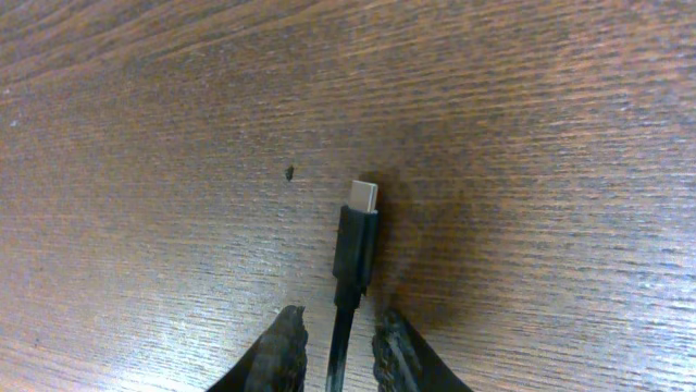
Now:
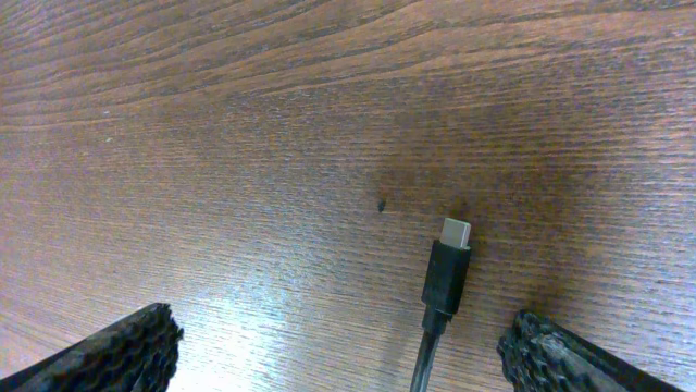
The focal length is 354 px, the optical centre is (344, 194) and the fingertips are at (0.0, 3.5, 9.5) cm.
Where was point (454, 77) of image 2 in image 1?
[348, 19]
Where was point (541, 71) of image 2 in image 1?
[436, 2]
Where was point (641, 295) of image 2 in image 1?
[557, 251]
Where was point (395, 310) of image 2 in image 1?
[315, 287]
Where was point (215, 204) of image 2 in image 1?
[128, 186]
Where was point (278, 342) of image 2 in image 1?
[208, 331]
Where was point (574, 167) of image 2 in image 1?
[480, 111]
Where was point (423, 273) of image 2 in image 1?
[335, 245]
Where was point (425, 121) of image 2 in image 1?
[324, 72]
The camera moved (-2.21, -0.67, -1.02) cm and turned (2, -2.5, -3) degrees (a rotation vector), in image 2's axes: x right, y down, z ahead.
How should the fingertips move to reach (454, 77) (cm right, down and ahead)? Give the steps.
In image 1: (348, 19)
Lens distortion: small
With the camera's turn undone = (348, 19) rotated by (-2, 2.5, 3) degrees = (372, 35)
Parallax in x = 372 - 454 = -82 px
Pixels from centre = 372 - 344 = 28 px
Depth = (focal length × move right - pixels from centre × move ahead) / parallax = (354 × (-2.21) - 28 × (-1.02)) / (-82) = (-782.34 - (-28.56)) / (-82) = -753.78 / (-82) = 9.2 cm
Right of the camera = (x - centre x) × depth / focal length = (454 - 344) × 9.2 / 354 = 2.9 cm
Down from the camera = (y - centre y) × depth / focal length = (77 - 194) × 9.2 / 354 = -3.0 cm
Offset = (right, down, depth) - fingertips = (2.9, -3.0, 9.2) - (0.0, 3.5, 9.5) = (2.9, -6.5, -0.3) cm
Would closing now pinch that exact spot? no
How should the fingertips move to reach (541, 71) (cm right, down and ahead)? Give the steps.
In image 1: (436, 2)
Lens distortion: small
With the camera's turn undone = (436, 2) rotated by (-2, 2.5, 3) degrees = (460, 21)
Parallax in x = 460 - 541 = -81 px
Pixels from centre = 460 - 344 = 116 px
Depth = (focal length × move right - pixels from centre × move ahead) / parallax = (354 × (-2.21) - 116 × (-1.02)) / (-81) = (-782.34 - (-118.32)) / (-81) = -664.02 / (-81) = 8.2 cm
Right of the camera = (x - centre x) × depth / focal length = (541 - 344) × 8.2 / 354 = 4.6 cm
Down from the camera = (y - centre y) × depth / focal length = (71 - 194) × 8.2 / 354 = -2.8 cm
Offset = (right, down, depth) - fingertips = (4.6, -2.8, 8.2) - (0.0, 3.5, 9.5) = (4.6, -6.3, -1.3) cm
Would closing now pinch that exact spot? no
